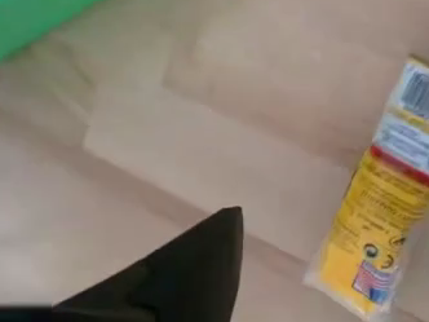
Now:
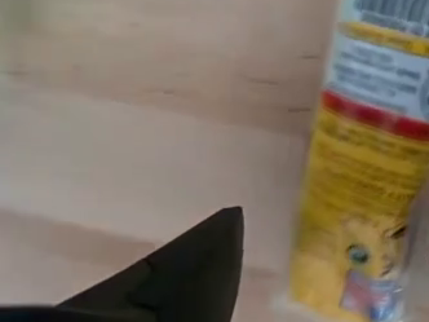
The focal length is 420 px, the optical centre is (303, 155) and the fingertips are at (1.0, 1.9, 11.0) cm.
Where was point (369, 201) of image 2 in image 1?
[385, 217]
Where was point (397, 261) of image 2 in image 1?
[395, 261]
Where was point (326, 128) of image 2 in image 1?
[368, 166]
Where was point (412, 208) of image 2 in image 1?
[412, 227]
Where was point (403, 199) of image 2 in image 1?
[407, 220]
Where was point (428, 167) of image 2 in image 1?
[426, 202]
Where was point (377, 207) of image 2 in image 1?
[390, 222]
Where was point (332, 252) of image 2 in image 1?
[353, 247]
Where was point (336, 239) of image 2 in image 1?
[358, 238]
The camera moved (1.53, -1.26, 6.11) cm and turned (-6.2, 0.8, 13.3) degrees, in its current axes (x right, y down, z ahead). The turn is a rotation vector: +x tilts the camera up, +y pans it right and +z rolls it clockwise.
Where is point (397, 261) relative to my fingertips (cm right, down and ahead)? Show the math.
Same point in image 1: (395, 261)
Lens distortion: small
With the camera's turn undone = (395, 261) rotated by (6.2, -0.8, -13.3) degrees = (404, 191)
Parallax in y = 191 - 261 = -70 px
Pixels from centre = 191 - 155 = 36 px
Depth = (focal length * move down - pixels from centre * move ahead) / parallax = (420 * (-1.26) - 36 * 6.11) / (-70) = (-529.2 - 219.96) / (-70) = -749.16 / (-70) = 10.7 cm
Right of the camera = (x - centre x) * depth / focal length = (397 - 303) * 10.7 / 420 = 2.4 cm
Down from the camera = (y - centre y) * depth / focal length = (261 - 155) * 10.7 / 420 = 2.7 cm
Offset = (right, down, depth) - fingertips = (2.4, 2.7, 10.7) - (1.0, 1.9, 11.0) = (1.4, 0.8, -0.3) cm
Between the fingers? yes
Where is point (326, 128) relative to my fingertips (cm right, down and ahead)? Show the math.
Same point in image 1: (368, 166)
Lens distortion: small
With the camera's turn undone = (368, 166) rotated by (6.2, -0.8, -13.3) degrees = (358, 106)
Parallax in x = 358 - 326 = 32 px
Pixels from centre = 358 - 303 = 55 px
Depth = (focal length * move right - pixels from centre * move ahead) / parallax = (420 * 1.53 - 55 * 6.11) / 32 = (642.6 - 336.05) / 32 = 306.55 / 32 = 9.6 cm
Right of the camera = (x - centre x) * depth / focal length = (326 - 303) * 9.6 / 420 = 0.5 cm
Down from the camera = (y - centre y) * depth / focal length = (128 - 155) * 9.6 / 420 = -0.6 cm
Offset = (right, down, depth) - fingertips = (0.5, -0.6, 9.6) - (1.0, 1.9, 11.0) = (-0.5, -2.5, -1.4) cm
Between the fingers? no
